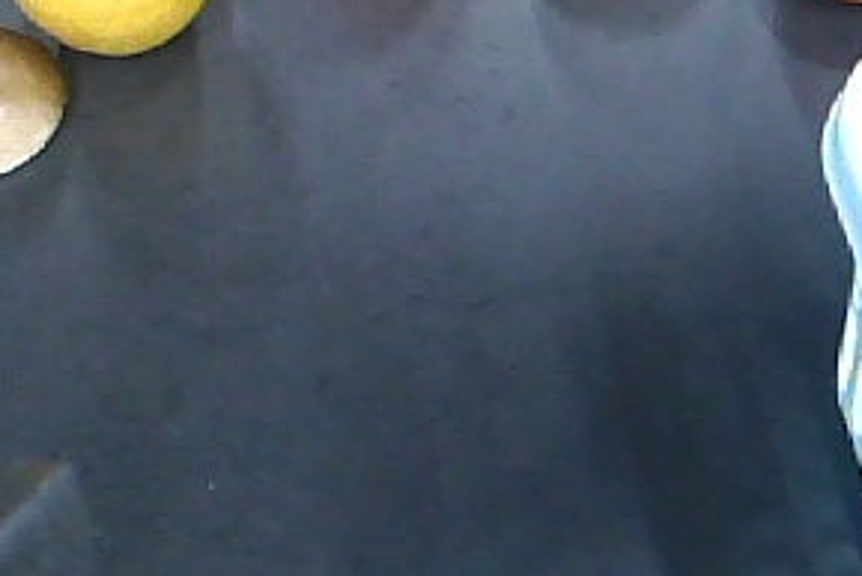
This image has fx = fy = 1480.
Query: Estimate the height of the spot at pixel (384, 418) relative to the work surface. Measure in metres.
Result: roughly 0.000 metres
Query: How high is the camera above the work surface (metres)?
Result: roughly 0.451 metres
